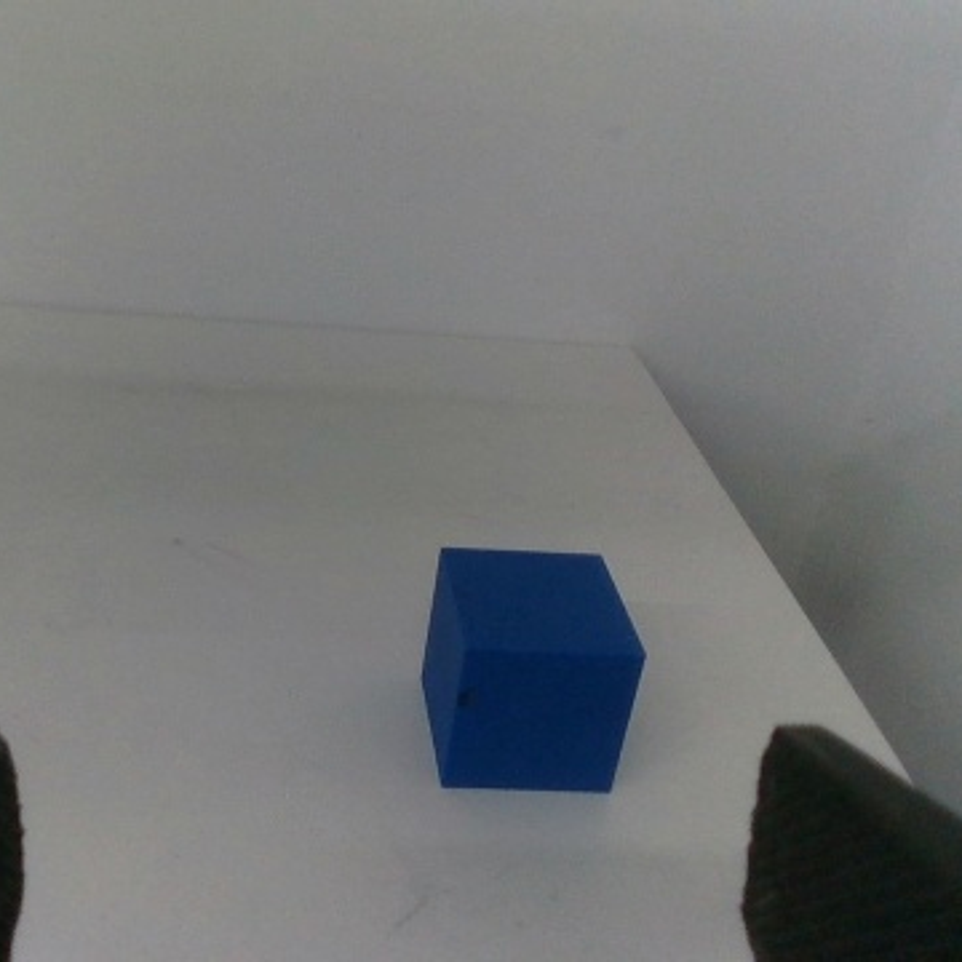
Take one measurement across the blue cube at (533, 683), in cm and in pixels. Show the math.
Physical size ≈ 6.9 cm
Edge pixels: (529, 788), (539, 550)
Size in the image = √((539 − 529)² + (788 − 550)²) = 238 px
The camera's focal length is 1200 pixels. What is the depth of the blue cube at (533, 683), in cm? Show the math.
Depth = focal length × physical size ÷ size in the image = 1200 × 6.9 ÷ 238 = 34.8 cm
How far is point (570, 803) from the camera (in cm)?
34.3
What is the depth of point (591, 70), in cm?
58.2
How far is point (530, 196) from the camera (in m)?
0.610
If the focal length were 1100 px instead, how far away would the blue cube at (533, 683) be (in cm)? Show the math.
Depth = focal length × physical size ÷ size in the image = 1100 × 6.9 ÷ 238 = 31.9 cm
